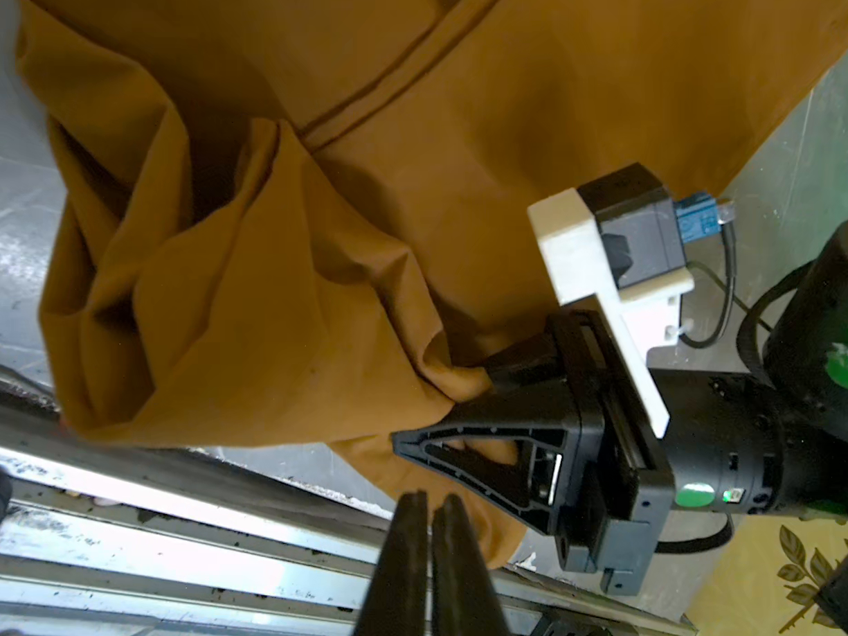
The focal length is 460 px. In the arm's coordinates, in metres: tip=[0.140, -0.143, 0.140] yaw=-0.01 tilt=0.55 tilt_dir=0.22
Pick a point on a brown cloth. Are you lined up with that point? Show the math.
Brown cloth: at (320, 98)
Spot straight below the gripper: (266, 287)
Error right in the picture ~ 0.024 m
Error up in the picture ~ 0.073 m
Picture right, in the arm's axes = (cos(yaw), sin(yaw)) = (cos(-0.01), sin(-0.01)) = (1.000, -0.010)
Picture up, in the arm's axes = (-sin(yaw), cos(yaw)) = (0.010, 1.000)
Move = error right * picture right + error up * picture up = 0.024 * (1.000, -0.010) + 0.073 * (0.010, 1.000) = (0.025, 0.073) m
New position = tip + move = (0.140, -0.143) + (0.025, 0.073) = (0.165, -0.070) m
Length of the move = sqrt(0.025**2 + 0.073**2) = 0.077 m
Lined up (within 0.02 m)? 0.077 >= 0.02, so no
